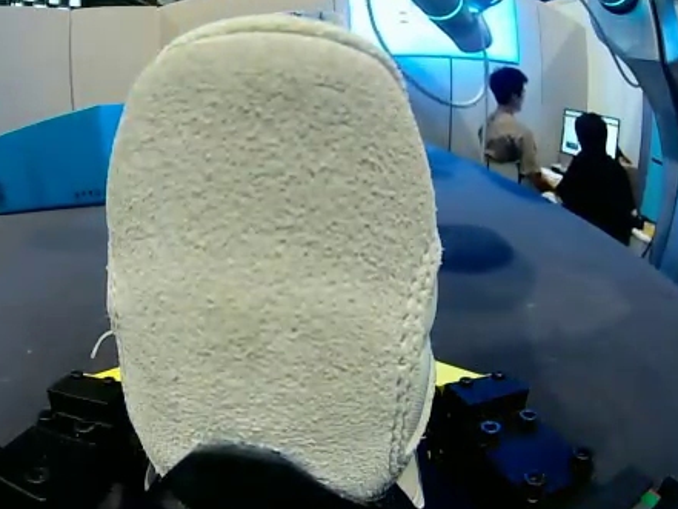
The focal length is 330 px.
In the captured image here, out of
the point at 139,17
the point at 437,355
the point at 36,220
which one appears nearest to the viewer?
the point at 437,355

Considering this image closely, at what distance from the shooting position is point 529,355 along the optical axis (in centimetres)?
15.0

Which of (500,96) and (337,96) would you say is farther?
(500,96)

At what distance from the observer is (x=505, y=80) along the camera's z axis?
1586 millimetres

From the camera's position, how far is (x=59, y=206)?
351mm

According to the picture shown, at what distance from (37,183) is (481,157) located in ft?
7.240

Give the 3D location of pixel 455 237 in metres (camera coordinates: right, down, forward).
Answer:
(0.109, -0.014, 0.288)

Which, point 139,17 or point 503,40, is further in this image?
point 139,17

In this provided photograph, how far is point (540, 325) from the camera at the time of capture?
6.79 inches

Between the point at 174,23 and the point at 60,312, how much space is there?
289.4 centimetres

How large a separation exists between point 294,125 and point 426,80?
229.2 centimetres

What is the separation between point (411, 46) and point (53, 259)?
80.45 inches

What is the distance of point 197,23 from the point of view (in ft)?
6.413

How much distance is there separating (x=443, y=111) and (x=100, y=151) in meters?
2.146

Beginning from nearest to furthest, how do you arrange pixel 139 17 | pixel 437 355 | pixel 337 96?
pixel 337 96
pixel 437 355
pixel 139 17

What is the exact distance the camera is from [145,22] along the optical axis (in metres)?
1.825

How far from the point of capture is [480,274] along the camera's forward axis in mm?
229

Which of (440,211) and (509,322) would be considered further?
(440,211)

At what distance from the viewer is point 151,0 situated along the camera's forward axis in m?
3.521

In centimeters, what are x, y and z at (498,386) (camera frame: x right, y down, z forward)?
(4.2, 3.4, 7.2)

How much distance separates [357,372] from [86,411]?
2.50 inches

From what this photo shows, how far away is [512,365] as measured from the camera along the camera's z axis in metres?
0.145

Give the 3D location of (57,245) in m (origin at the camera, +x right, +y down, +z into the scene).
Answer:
(-0.287, -0.005, 0.243)
